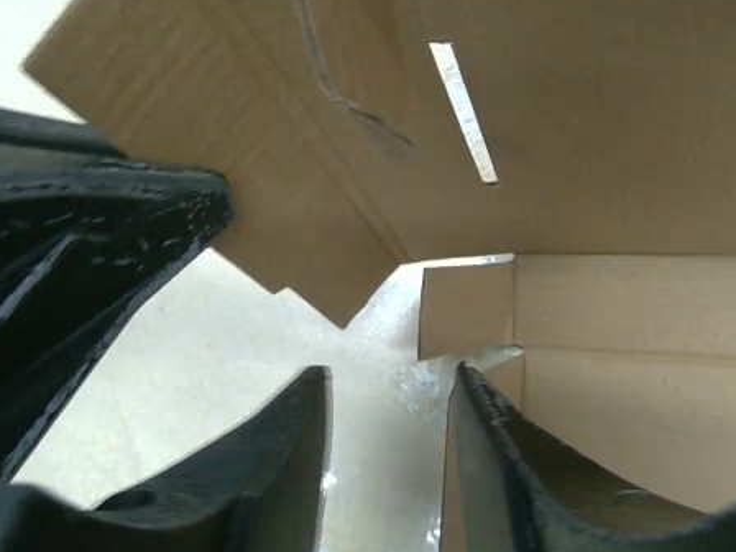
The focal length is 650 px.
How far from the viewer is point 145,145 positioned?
111 millimetres

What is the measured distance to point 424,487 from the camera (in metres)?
0.207

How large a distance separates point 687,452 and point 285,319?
140 mm

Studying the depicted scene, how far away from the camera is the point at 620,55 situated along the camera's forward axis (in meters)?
0.111

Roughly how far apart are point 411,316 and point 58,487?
170mm

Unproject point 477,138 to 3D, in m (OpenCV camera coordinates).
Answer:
(0.024, -0.030, 0.141)

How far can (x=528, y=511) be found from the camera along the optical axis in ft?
0.230

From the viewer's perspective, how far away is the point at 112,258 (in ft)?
0.369

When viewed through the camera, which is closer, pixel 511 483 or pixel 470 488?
pixel 511 483

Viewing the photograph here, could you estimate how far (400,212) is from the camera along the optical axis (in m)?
0.178

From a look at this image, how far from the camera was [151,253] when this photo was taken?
0.393ft

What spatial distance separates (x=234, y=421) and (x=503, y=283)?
0.372ft

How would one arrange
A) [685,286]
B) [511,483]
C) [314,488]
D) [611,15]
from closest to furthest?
[511,483] < [611,15] < [314,488] < [685,286]

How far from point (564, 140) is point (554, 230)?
4.7cm

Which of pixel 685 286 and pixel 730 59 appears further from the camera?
pixel 685 286

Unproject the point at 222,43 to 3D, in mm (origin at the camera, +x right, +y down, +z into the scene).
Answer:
(-24, -39, 110)

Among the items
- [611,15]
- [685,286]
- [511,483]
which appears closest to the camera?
[511,483]

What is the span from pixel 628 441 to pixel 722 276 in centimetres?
5.5

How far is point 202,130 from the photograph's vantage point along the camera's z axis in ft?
0.387

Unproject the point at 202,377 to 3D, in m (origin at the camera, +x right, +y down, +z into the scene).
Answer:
(-0.063, 0.039, 0.250)

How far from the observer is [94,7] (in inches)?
3.67

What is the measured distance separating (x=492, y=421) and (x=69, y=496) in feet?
0.744
